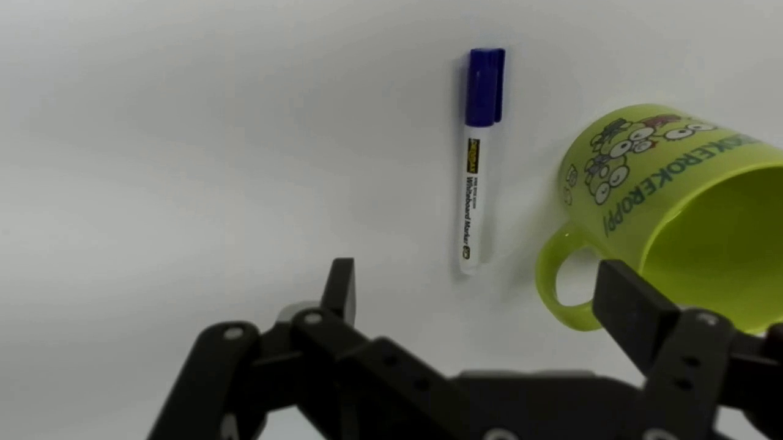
- Suppose someone exchanges the positions of the dark blue cap at (487, 58) and the mug at (670, 181); where would the dark blue cap at (487, 58) sit relative to the mug at (670, 181) in the photo, left or right?
- Right.
- When the mug at (670, 181) and the dark blue cap at (487, 58) are slid together sideways, which edge of the dark blue cap at (487, 58) makes contact, right or left?
- Right.
- If the photo is revealed on screen with a downward wipe, which of the mug at (670, 181) or the dark blue cap at (487, 58) shows up first?
- The dark blue cap.
